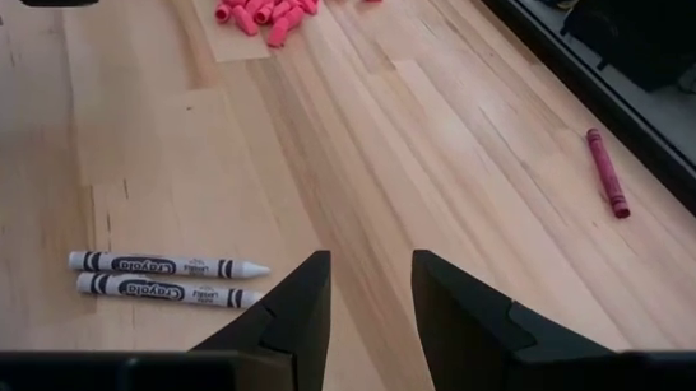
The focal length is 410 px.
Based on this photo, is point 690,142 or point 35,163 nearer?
point 35,163

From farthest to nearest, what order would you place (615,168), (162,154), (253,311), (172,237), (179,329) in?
(615,168), (162,154), (172,237), (179,329), (253,311)

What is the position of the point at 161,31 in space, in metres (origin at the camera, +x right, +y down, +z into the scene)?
(-0.140, -0.123, 0.304)

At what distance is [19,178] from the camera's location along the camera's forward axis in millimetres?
210

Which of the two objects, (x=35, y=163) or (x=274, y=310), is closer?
(x=274, y=310)

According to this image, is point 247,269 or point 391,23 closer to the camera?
point 247,269

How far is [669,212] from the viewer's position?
1.007ft

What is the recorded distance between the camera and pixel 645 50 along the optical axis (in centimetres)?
202.2

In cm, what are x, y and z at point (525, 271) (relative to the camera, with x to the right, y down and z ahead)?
(10.5, 4.5, 24.5)

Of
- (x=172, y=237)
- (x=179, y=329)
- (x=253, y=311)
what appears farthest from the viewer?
(x=172, y=237)

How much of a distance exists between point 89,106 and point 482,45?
0.33 metres

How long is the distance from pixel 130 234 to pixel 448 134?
0.22m

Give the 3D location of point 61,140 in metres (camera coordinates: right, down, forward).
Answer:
(-0.163, -0.031, 0.229)

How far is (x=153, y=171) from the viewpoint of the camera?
9.06 inches

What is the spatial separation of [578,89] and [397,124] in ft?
0.62

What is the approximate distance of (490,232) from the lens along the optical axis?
257 millimetres

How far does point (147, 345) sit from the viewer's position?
17.7 centimetres

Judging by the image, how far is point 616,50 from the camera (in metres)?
2.06

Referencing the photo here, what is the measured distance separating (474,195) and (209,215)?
0.545 ft

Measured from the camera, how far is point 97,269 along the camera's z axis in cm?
18.9

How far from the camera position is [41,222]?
7.84 inches

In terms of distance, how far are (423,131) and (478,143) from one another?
0.04 metres

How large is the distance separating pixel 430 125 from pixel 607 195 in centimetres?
13.8
